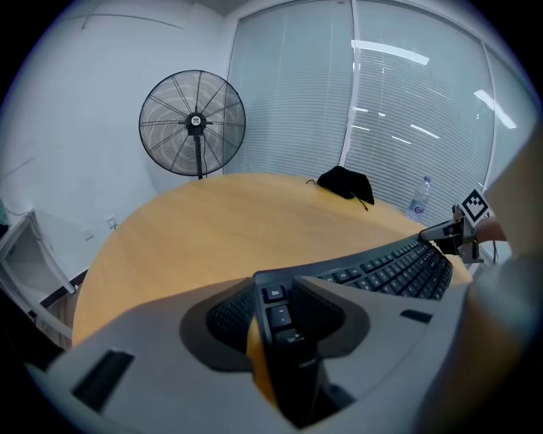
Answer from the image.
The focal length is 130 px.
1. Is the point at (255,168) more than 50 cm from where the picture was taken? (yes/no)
Yes.
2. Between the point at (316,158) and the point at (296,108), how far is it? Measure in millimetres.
Roughly 359 mm.
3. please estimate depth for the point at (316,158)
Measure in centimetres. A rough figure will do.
Roughly 76 cm.
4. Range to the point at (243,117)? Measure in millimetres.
Roughly 785 mm.
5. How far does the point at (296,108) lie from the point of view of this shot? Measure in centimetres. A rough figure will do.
Roughly 68 cm.
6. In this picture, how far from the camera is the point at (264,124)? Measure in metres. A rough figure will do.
Roughly 0.82 m.
